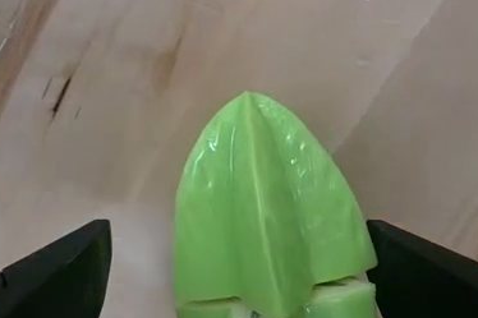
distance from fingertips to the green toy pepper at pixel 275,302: 2 centimetres.
